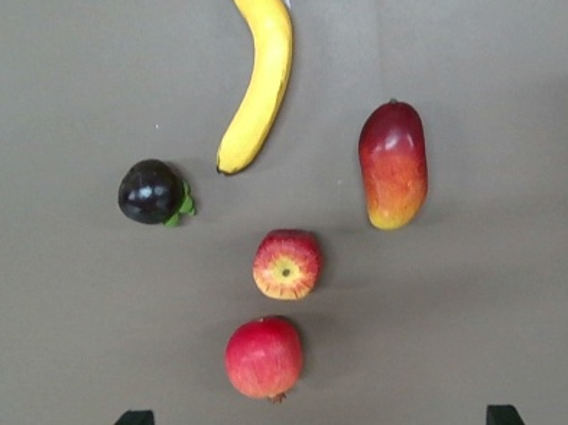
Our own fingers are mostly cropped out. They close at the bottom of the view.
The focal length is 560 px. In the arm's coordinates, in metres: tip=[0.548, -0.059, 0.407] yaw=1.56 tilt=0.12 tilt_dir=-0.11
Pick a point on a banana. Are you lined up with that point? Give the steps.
Banana: at (257, 73)
Where the gripper would land: (354, 187)
Offset right in the picture ≈ -0.085 m
Offset up in the picture ≈ 0.113 m
Picture right, in the arm's axes = (cos(yaw), sin(yaw)) = (cos(1.56), sin(1.56)) = (0.011, 1.000)
Picture up, in the arm's axes = (-sin(yaw), cos(yaw)) = (-1.000, 0.011)
Move = offset right · picture right + offset up · picture up = -0.085 · (0.011, 1.000) + 0.113 · (-1.000, 0.011) = (-0.114, -0.084) m
New position = tip + move = (0.548, -0.059) + (-0.114, -0.084) = (0.434, -0.143) m
Length of the move = √((-0.114)² + (-0.084)²) = 0.142 m
Lined up (within 0.02 m)? 0.142 ≥ 0.02, so no
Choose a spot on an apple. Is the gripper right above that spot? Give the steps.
Apple: at (286, 266)
Where the gripper would land: (354, 187)
Offset right in the picture ≈ -0.063 m
Offset up in the picture ≈ -0.063 m
Picture right, in the arm's axes = (cos(yaw), sin(yaw)) = (cos(1.56), sin(1.56)) = (0.011, 1.000)
Picture up, in the arm's axes = (-sin(yaw), cos(yaw)) = (-1.000, 0.011)
Move = offset right · picture right + offset up · picture up = -0.063 · (0.011, 1.000) + (-0.063) · (-1.000, 0.011) = (0.062, -0.064) m
New position = tip + move = (0.548, -0.059) + (0.062, -0.064) = (0.610, -0.123) m
Length of the move = √(0.062² + (-0.064)²) = 0.089 m
Lined up (within 0.02 m)? 0.089 ≥ 0.02, so no
